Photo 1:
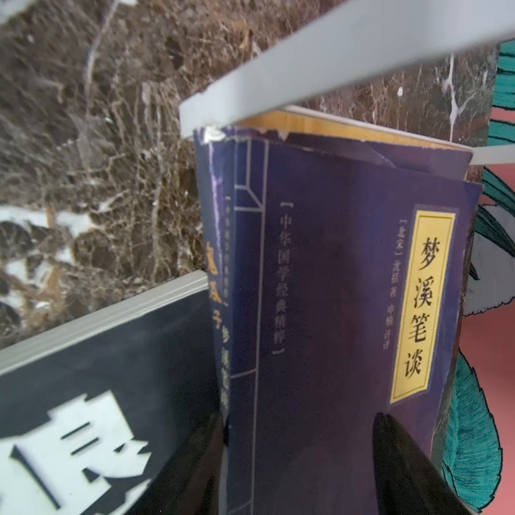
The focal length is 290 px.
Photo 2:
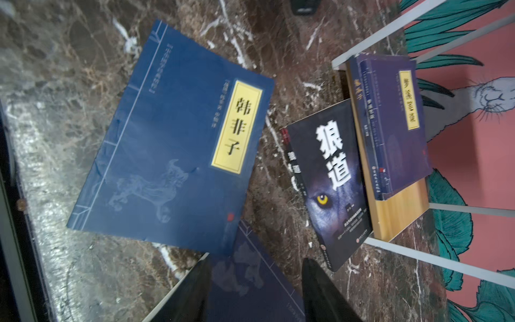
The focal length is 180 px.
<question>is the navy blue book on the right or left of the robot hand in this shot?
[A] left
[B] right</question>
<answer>[A]</answer>
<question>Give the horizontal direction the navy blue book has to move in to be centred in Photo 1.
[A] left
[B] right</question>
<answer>[A]</answer>
